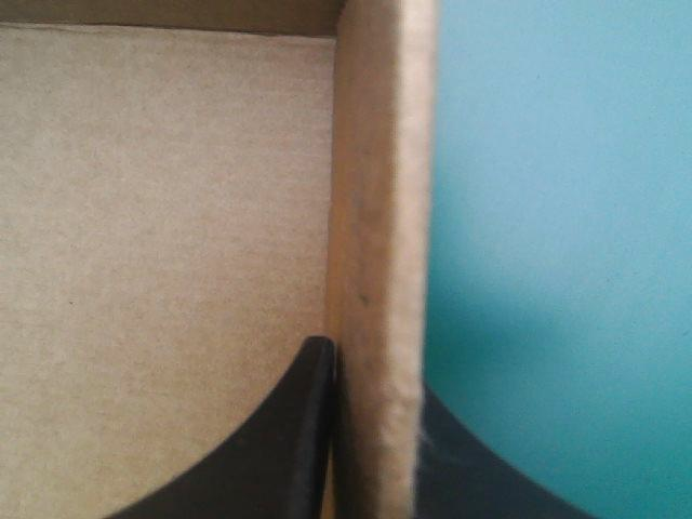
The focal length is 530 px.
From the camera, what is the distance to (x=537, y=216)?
0.157 meters

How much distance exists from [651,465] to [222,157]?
0.153 m

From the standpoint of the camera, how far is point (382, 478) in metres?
0.069

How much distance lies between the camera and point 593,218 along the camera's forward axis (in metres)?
0.156

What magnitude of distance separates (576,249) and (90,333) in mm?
144

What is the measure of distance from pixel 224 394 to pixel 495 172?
10.2 cm

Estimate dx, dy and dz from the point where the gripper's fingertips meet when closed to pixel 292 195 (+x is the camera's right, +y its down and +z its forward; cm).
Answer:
(-1.6, -4.3, 2.7)

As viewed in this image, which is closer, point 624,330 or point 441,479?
point 441,479

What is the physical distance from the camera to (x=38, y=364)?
0.524 feet

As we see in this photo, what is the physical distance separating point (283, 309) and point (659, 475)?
0.120 meters

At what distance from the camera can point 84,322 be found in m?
0.157

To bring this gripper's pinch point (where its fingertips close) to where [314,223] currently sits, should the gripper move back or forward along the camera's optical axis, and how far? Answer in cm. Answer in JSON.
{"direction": "forward", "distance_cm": 2.7}

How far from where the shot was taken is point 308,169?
0.148 meters

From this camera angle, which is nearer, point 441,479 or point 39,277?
point 441,479

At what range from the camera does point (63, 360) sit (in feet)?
0.521

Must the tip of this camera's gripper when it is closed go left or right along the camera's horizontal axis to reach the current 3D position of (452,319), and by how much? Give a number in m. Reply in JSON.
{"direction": "right", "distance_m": 0.031}

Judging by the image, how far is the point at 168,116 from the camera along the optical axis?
0.150m

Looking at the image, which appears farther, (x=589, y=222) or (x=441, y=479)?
(x=589, y=222)

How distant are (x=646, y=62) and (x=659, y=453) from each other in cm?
11.3

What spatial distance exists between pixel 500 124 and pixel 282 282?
0.255 ft

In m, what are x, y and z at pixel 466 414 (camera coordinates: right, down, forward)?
(0.037, 0.055, 0.162)

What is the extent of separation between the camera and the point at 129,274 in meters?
0.154

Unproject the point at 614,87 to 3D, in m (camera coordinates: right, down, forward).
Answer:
(0.076, -0.042, 0.153)

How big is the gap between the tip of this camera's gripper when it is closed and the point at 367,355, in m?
0.047

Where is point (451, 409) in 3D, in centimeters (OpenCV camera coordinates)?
(3.2, 5.3, 16.2)
